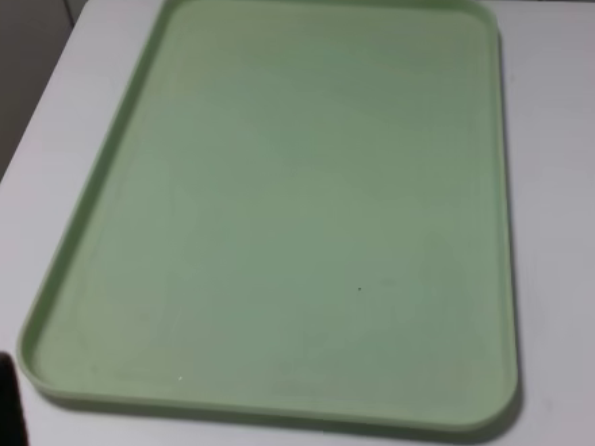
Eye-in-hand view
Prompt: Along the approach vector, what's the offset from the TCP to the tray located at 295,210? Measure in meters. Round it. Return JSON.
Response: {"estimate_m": 0.38}

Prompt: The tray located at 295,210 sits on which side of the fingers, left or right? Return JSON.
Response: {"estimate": "left"}

